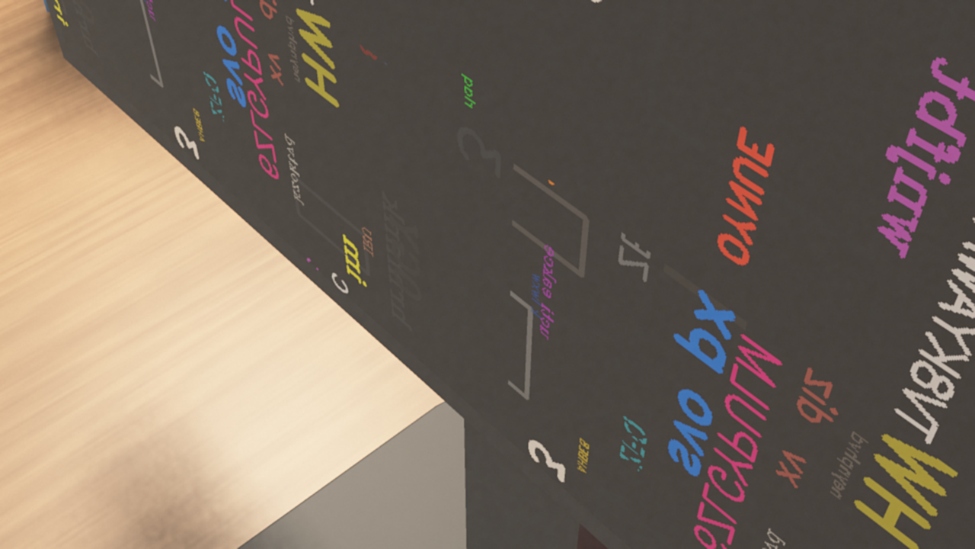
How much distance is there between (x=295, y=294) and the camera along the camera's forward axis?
628mm

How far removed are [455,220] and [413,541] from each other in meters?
0.233

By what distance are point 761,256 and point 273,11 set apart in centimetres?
17.1

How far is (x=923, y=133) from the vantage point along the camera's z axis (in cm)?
19.3

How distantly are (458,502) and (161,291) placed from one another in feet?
0.671

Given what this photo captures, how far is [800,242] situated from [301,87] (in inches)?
6.98

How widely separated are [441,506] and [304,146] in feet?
0.697

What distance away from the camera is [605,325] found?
11.60 inches

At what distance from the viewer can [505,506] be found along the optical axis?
16.72 inches

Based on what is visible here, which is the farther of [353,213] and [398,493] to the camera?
[398,493]

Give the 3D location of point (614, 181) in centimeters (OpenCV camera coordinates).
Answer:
(2.7, -2.0, 26.2)

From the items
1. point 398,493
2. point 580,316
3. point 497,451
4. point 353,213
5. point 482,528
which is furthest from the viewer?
point 398,493

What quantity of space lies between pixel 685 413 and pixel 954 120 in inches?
4.64

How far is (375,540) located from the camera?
0.518m

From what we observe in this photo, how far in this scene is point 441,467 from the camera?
1.784 ft

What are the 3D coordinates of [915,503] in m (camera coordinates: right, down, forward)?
(0.084, 0.045, 0.240)

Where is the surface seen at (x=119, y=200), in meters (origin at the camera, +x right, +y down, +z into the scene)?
(-0.204, -0.041, 0.675)

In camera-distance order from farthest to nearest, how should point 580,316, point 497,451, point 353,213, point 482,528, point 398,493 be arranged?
point 398,493 > point 482,528 > point 497,451 > point 353,213 > point 580,316

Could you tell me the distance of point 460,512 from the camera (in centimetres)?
52.8

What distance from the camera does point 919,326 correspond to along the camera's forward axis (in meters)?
0.215

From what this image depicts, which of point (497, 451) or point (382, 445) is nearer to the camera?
point (497, 451)

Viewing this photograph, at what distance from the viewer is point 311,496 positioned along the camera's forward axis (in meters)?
0.533
